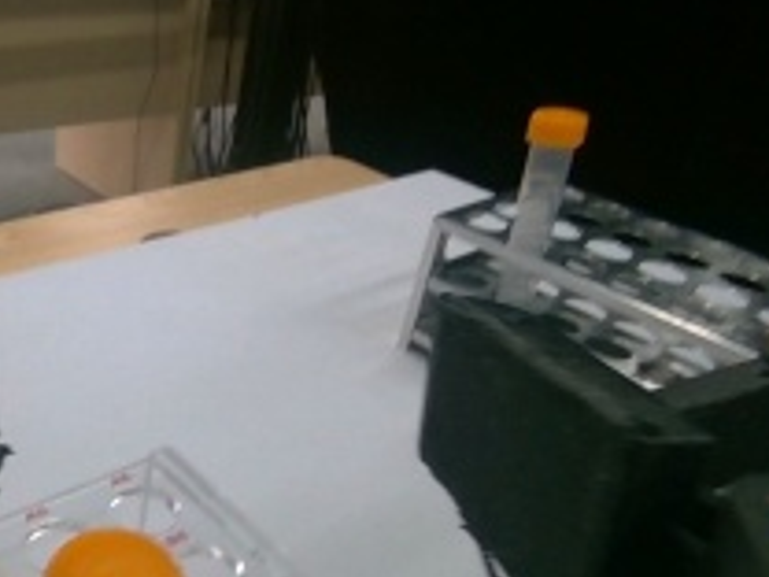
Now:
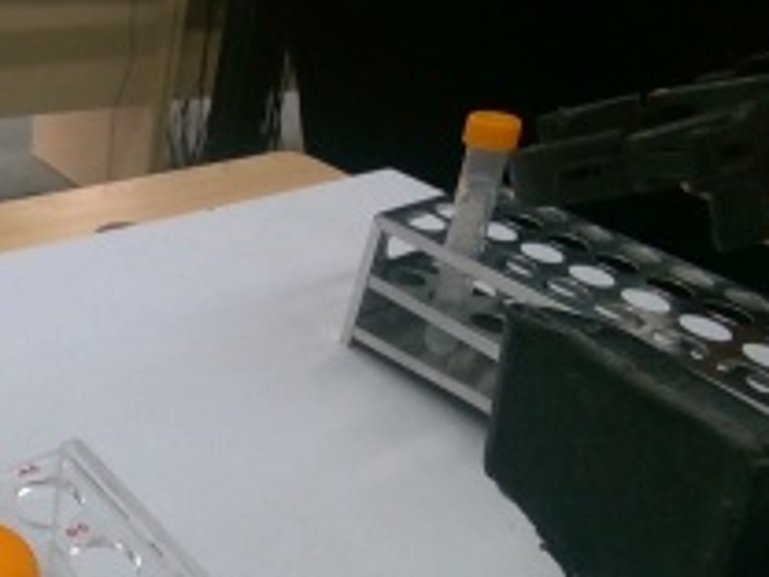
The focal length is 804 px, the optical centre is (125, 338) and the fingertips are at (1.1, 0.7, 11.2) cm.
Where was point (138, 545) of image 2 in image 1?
[239, 552]
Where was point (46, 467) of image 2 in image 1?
[137, 476]
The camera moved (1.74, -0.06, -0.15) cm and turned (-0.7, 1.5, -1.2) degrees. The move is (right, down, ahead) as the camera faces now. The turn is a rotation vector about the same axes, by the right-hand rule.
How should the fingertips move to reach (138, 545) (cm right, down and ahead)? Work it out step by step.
Match in image 1: (239, 552)
Lens distortion: small
Without the rotation = (239, 552) rotated by (0.7, -1.5, 1.2) degrees = (213, 543)
Disparity in x = 213 - 138 = 75 px
Pixels from centre = 213 - 125 = 88 px
Depth = (focal length × move right - pixels from centre × move ahead) / disparity = (804 × 1.74 - 88 × (-0.15)) / 75 = (1398.96 - (-13.2)) / 75 = 1412.16 / 75 = 18.8 cm
Right of the camera = (x - centre x) × depth / focal length = (138 - 125) × 18.8 / 804 = 0.3 cm
Down from the camera = (y - centre y) × depth / focal length = (545 - 338) × 18.8 / 804 = 4.8 cm
From the fingertips = (right, down, depth) - fingertips = (0.3, 4.8, 18.8) - (1.1, 0.7, 11.2) = (-0.8, 4.1, 7.6) cm
Between the fingers? no
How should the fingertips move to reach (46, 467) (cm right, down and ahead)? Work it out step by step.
Match in image 1: (137, 476)
Lens distortion: small
Without the rotation = (137, 476) rotated by (0.7, -1.5, 1.2) degrees = (113, 466)
Disparity in x = 113 - 46 = 67 px
Pixels from centre = 113 - 125 = -12 px
Depth = (focal length × move right - pixels from centre × move ahead) / disparity = (804 × 1.74 - (-12) × (-0.15)) / 67 = (1398.96 - 1.8) / 67 = 1397.16 / 67 = 20.9 cm
Right of the camera = (x - centre x) × depth / focal length = (46 - 125) × 20.9 / 804 = -2.1 cm
Down from the camera = (y - centre y) × depth / focal length = (467 - 338) × 20.9 / 804 = 3.4 cm
From the fingertips = (right, down, depth) - fingertips = (-2.1, 3.4, 20.9) - (1.1, 0.7, 11.2) = (-3.2, 2.7, 9.7) cm
Between the fingers? no
